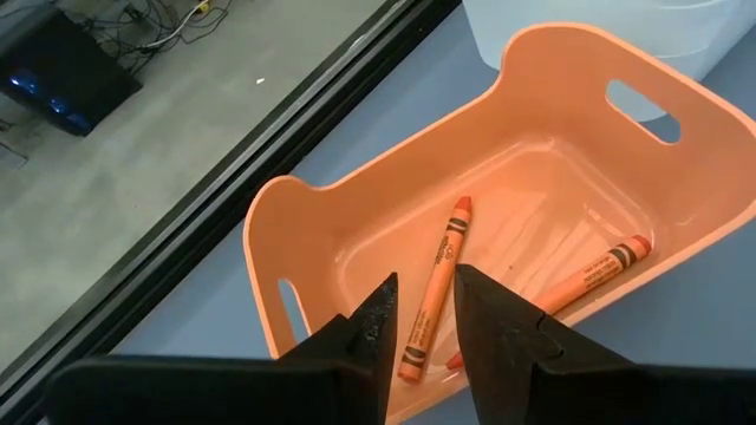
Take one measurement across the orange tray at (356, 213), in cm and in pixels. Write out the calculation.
Real span ≈ 15.7 cm
Edges: (268, 346), (700, 86)
Apparent span = √((700 − 268)² + (346 − 86)²) = 504 px
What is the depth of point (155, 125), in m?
1.916
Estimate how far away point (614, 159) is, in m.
0.161
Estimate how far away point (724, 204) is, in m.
0.115
